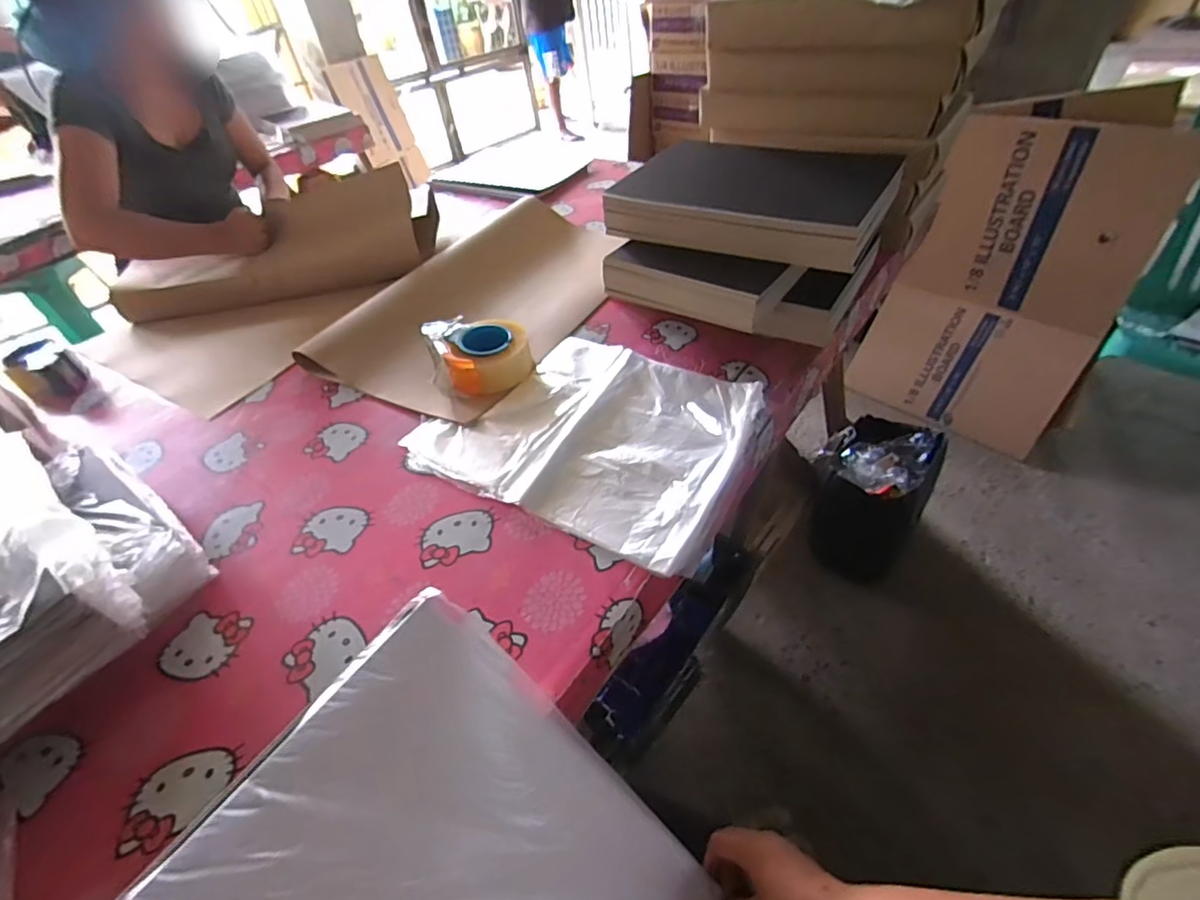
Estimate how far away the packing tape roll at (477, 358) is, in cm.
82.2
